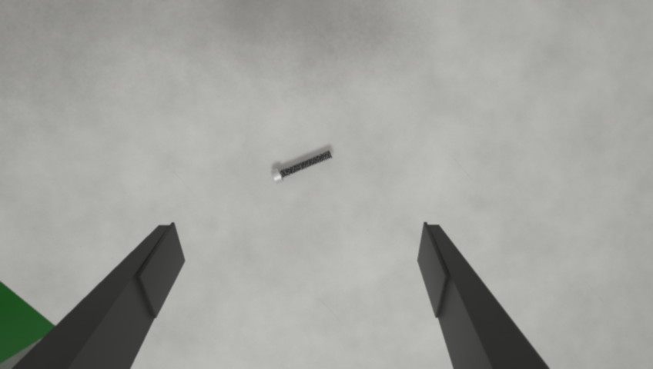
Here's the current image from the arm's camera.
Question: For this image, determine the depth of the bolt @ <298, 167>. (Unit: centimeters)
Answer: Seen from the camera, the bolt @ <298, 167> lies at a depth of 28.4cm.

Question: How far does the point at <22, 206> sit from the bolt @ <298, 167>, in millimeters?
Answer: The distance separating the bolt @ <298, 167> and the point at <22, 206> is roughly 228mm.

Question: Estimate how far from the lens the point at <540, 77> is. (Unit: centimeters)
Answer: From where the picture was taken, the point at <540, 77> is about 30.3cm away.

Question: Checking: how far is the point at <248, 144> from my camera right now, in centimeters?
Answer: The distance between the lens and the point at <248, 144> is 29.0cm.

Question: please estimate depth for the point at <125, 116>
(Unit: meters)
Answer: The point at <125, 116> appears at a camera distance of 0.284m.

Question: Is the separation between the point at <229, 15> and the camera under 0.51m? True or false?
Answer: True

